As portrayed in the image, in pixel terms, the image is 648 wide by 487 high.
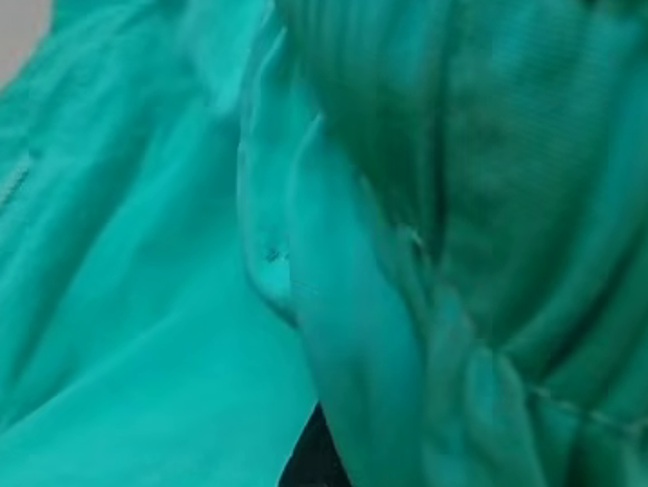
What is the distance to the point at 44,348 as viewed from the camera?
0.215 meters

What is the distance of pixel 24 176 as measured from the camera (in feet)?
0.790

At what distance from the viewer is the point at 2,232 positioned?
0.757ft

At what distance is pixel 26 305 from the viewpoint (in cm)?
21.6

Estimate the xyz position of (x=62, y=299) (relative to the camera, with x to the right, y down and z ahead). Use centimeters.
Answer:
(-7.9, 1.7, 22.1)

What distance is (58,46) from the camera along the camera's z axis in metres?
0.265

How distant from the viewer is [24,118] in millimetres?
255

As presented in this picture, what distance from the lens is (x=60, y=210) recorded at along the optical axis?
0.746 feet

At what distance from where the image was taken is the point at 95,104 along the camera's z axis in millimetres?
244

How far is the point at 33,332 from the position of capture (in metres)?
0.215
